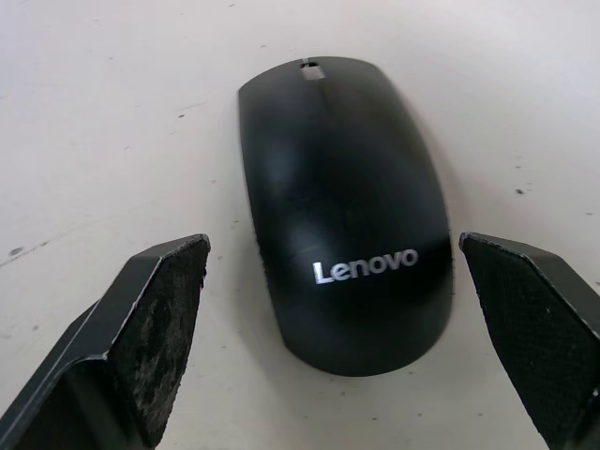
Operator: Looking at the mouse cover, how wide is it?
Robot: About 5.7 centimetres.
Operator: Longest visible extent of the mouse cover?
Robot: About 10.4 centimetres.
